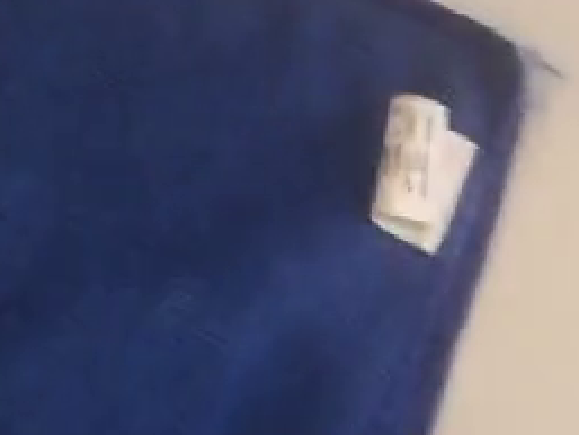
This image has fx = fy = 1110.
For the tag, the width is 1.8 centimetres.
End to end, the tag spans about 3.0 centimetres.
